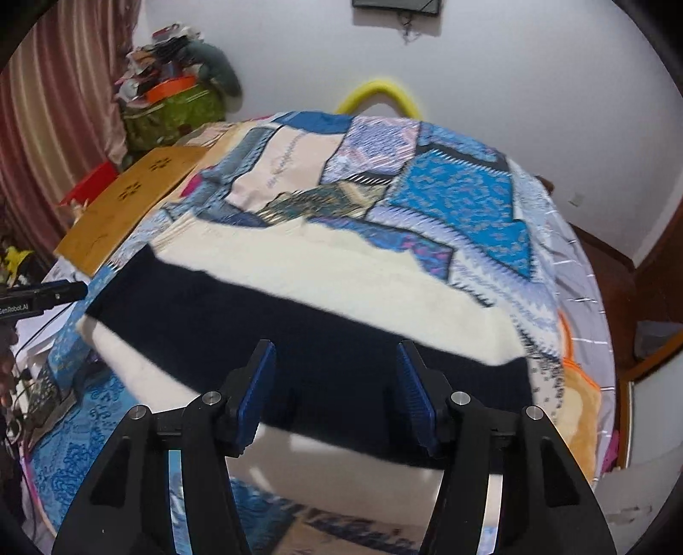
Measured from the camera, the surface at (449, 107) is 102.1 cm away.
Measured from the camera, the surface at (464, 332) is 22.2 cm away.
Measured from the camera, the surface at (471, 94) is 92.0 cm away.
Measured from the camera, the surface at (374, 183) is 43.7 cm away.
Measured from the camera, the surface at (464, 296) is 24.5 cm away.
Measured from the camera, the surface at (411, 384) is 9.2 cm away.
